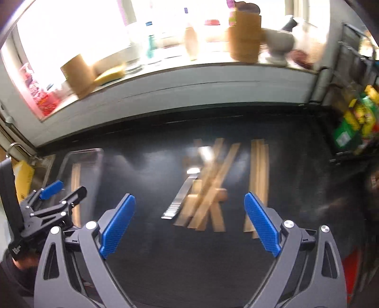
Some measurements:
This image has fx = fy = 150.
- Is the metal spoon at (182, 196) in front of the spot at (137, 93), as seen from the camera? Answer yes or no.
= Yes
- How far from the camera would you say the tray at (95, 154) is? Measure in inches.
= 15.3
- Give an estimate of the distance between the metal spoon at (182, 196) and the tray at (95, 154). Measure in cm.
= 30.9
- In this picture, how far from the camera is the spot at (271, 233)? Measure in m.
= 0.068
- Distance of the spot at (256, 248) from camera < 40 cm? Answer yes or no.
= Yes
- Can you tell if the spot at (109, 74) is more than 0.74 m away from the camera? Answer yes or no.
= No
